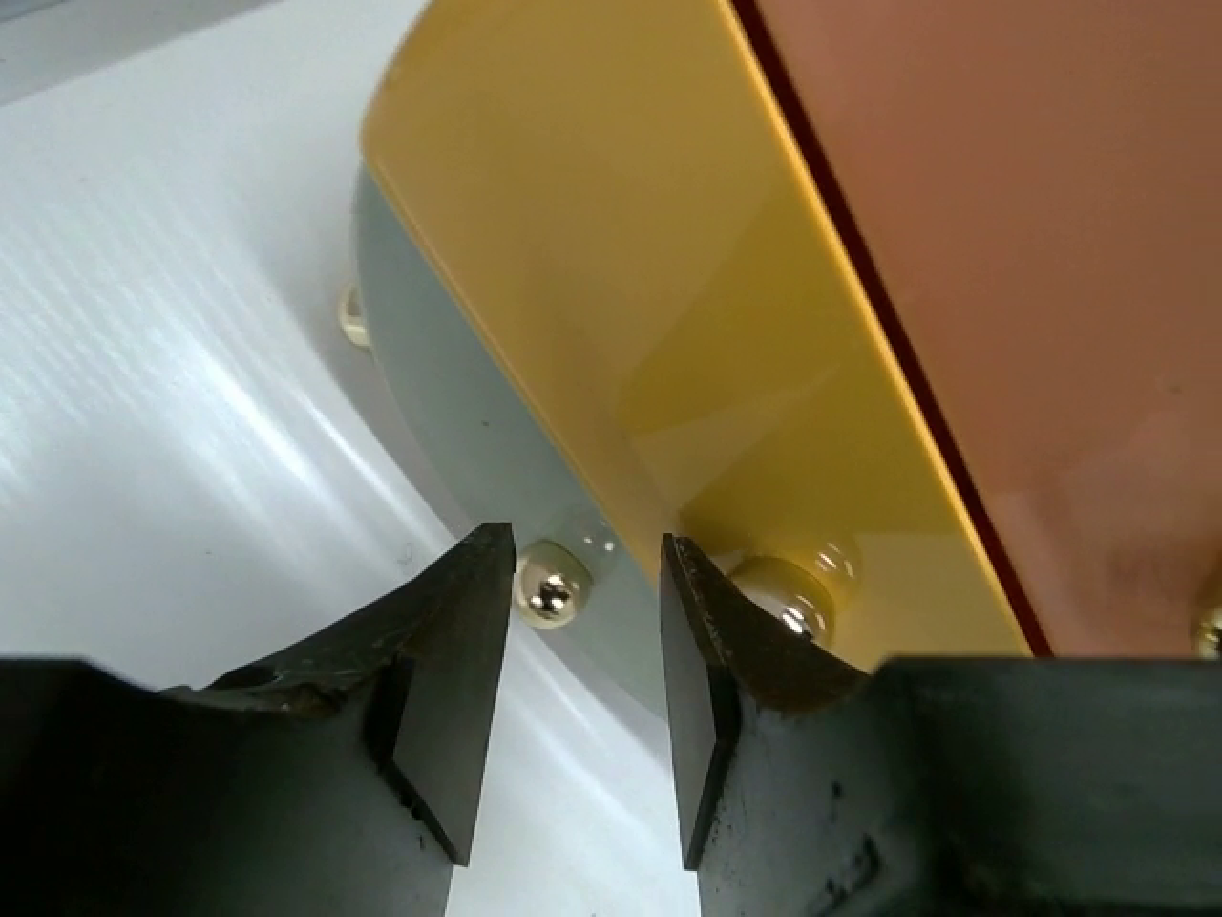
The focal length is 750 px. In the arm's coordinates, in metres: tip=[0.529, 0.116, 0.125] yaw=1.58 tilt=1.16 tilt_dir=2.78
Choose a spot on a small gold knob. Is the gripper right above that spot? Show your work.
Small gold knob: pixel (550, 587)
Going straight down, the gripper lands at: (371, 554)
Gap right in the picture ≈ 0.022 m
Gap up in the picture ≈ -0.008 m
Picture right, in the arm's axes = (cos(yaw), sin(yaw)) = (cos(1.58), sin(1.58)) = (-0.009, 1.000)
Picture up, in the arm's axes = (-sin(yaw), cos(yaw)) = (-1.000, -0.009)
Move = gap right · picture right + gap up · picture up = 0.022 · (-0.009, 1.000) + (-0.008) · (-1.000, -0.009) = (0.008, 0.022) m
Goal = tip + move = (0.529, 0.116) + (0.008, 0.022) = (0.537, 0.138) m
Length of the move = √(0.008² + 0.022²) = 0.023 m
Lined up (within 0.02 m)? 0.023 ≥ 0.02, so no
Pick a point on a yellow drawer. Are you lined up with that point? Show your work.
Yellow drawer: pixel (631, 287)
Going straight down, the gripper lands at: (371, 554)
Gap right in the picture ≈ -0.019 m, after correcting for the viewing angle (in raw pixels, the point is right of the landing spot)
Gap up in the picture ≈ 0.039 m
Picture right, in the arm's axes = (cos(yaw), sin(yaw)) = (cos(1.58), sin(1.58)) = (-0.009, 1.000)
Picture up, in the arm's axes = (-sin(yaw), cos(yaw)) = (-1.000, -0.009)
Move = gap right · picture right + gap up · picture up = -0.019 · (-0.009, 1.000) + 0.039 · (-1.000, -0.009) = (-0.039, -0.019) m
Goal = tip + move = (0.529, 0.116) + (-0.039, -0.019) = (0.490, 0.097) m
Length of the move = √((-0.039)² + (-0.019)²) = 0.043 m
Lined up (within 0.02 m)? 0.043 ≥ 0.02, so no
